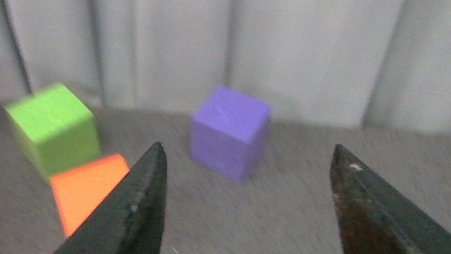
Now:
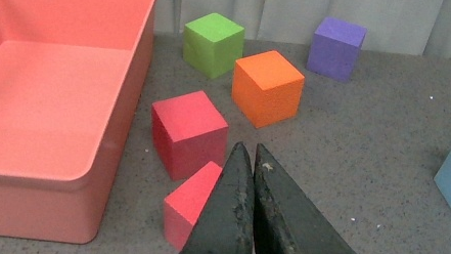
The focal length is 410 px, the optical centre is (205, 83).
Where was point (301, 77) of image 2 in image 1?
hidden
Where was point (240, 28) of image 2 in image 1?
[88, 109]
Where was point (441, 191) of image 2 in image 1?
out of view
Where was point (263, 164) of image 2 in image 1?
on the gripper
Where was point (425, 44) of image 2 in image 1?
[363, 114]
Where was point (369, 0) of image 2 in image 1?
[281, 60]
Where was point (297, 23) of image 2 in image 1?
[185, 89]
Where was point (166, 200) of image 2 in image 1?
out of view
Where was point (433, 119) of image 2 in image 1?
hidden
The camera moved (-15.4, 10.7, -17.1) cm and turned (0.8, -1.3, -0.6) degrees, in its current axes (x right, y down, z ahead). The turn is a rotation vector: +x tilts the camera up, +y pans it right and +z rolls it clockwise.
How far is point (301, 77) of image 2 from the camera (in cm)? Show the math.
Same point in image 1: hidden, so can't triangulate
Depth by eye ≈ 47.2 cm
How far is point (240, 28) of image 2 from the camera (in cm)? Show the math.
Same point in image 1: (88, 109)
Lens distortion: small
Without the rotation = (88, 109) rotated by (-0.8, 1.3, 0.6) degrees = (98, 113)
Shift in x = 98 − 240 = -142 px
Pixels from centre = 98 − 205 = -107 px
Depth = (focal length × move right − pixels from centre × move ahead) / shift = (410 × (-15.4) − (-107) × (-17.1)) / (-142) = (-6314 − 1829.7) / (-142) = -8143.7 / (-142) = 57.4 cm
